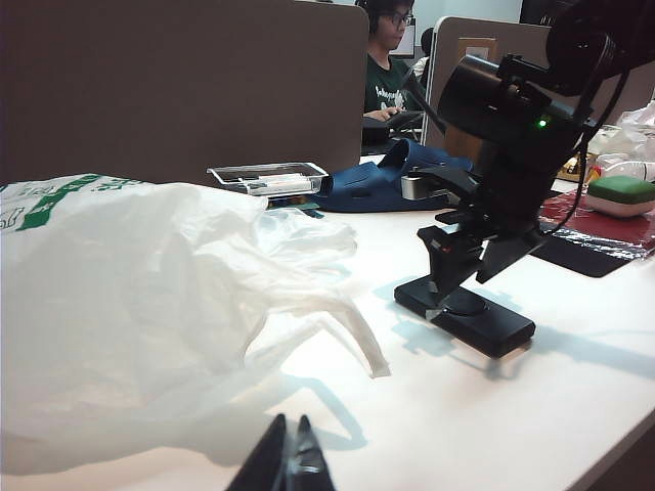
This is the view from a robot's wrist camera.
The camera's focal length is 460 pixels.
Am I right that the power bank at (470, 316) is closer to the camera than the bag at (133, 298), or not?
nope
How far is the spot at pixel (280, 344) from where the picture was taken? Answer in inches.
13.9 inches
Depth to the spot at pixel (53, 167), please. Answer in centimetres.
66.6 centimetres
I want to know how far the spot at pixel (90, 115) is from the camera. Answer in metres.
0.670 metres
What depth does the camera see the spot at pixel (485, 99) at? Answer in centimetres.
38.2 centimetres
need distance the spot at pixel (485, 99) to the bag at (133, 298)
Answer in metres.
0.308 metres
